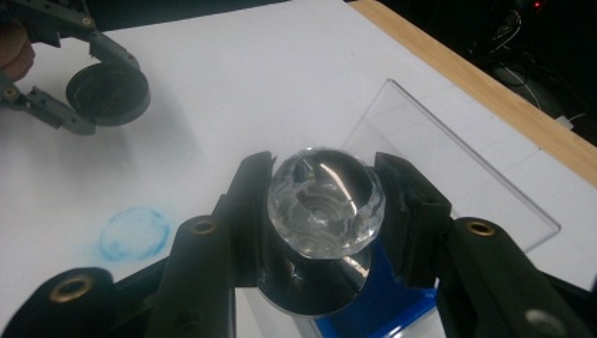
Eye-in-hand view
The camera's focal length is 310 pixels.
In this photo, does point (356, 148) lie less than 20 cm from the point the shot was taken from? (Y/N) N
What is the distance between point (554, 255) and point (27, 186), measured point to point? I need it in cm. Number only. 43.1
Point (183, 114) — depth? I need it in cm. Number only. 30.9
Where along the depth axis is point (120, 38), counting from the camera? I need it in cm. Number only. 38.1
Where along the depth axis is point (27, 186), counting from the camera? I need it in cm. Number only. 24.4
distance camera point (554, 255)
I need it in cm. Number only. 24.9
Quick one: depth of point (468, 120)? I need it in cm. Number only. 34.6
